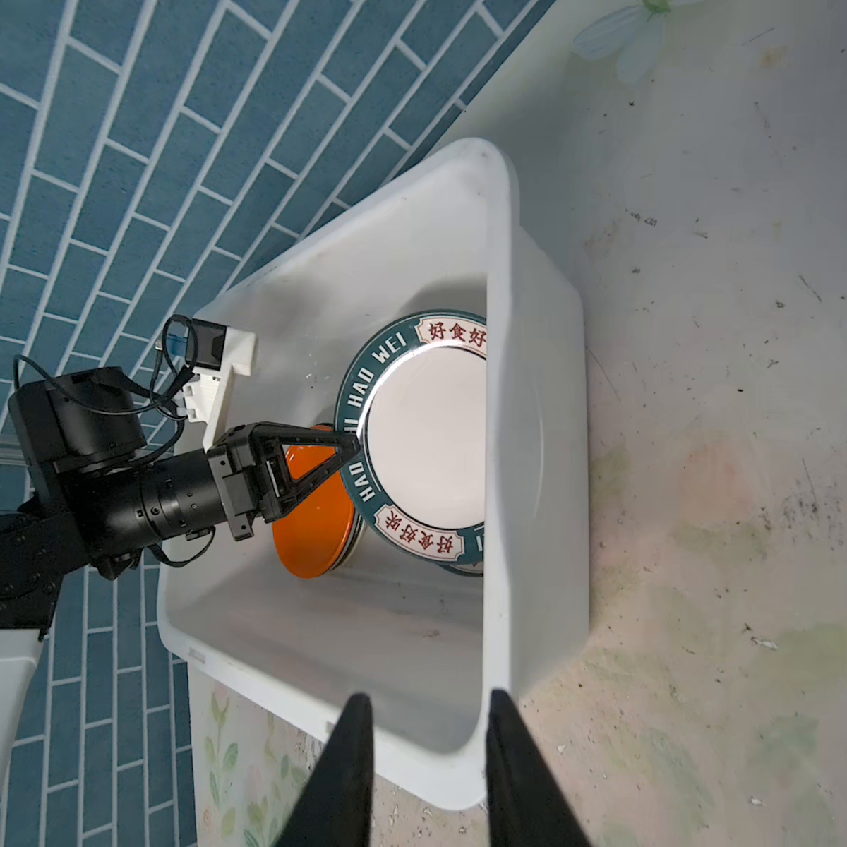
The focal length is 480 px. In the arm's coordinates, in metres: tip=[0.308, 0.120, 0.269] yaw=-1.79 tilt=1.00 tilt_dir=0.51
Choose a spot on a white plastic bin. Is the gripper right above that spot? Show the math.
White plastic bin: at (411, 633)
Spot straight below the gripper: (738, 608)
Offset right in the image ~ -0.246 m
Offset up in the image ~ -0.036 m
Image right, in the arm's axes = (cos(yaw), sin(yaw)) = (cos(-1.79), sin(-1.79)) = (-0.217, -0.976)
Image up, in the arm's axes = (-sin(yaw), cos(yaw)) = (0.976, -0.217)
Move = offset right * image right + offset up * image up = -0.246 * (-0.217, -0.976) + (-0.036) * (0.976, -0.217) = (0.018, 0.248) m
New position = tip + move = (0.308, 0.120) + (0.018, 0.248) = (0.326, 0.368) m
Distance to move = sqrt(0.018**2 + 0.248**2) = 0.249 m
Lined up (within 0.02 m)? 0.249 >= 0.02, so no
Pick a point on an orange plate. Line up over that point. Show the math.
Orange plate: at (313, 536)
Spot straight below the gripper: (738, 608)
Offset right in the image ~ -0.371 m
Offset up in the image ~ 0.044 m
Image right, in the arm's axes = (cos(yaw), sin(yaw)) = (cos(-1.79), sin(-1.79)) = (-0.217, -0.976)
Image up, in the arm's axes = (-sin(yaw), cos(yaw)) = (0.976, -0.217)
Move = offset right * image right + offset up * image up = -0.371 * (-0.217, -0.976) + 0.044 * (0.976, -0.217) = (0.123, 0.353) m
New position = tip + move = (0.308, 0.120) + (0.123, 0.353) = (0.431, 0.473) m
Distance to move = sqrt(0.123**2 + 0.353**2) = 0.374 m
Lined up before moving (within 0.02 m)? 0.374 >= 0.02, so no
